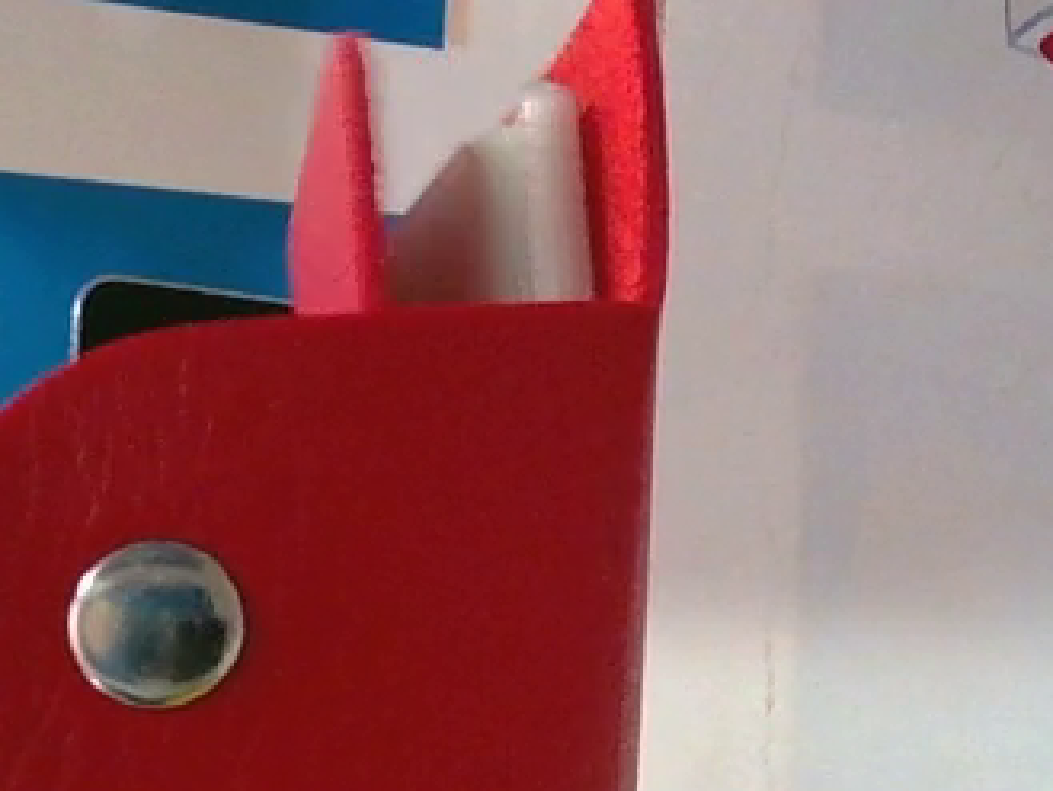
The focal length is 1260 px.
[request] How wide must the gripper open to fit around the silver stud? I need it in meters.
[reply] 0.011m
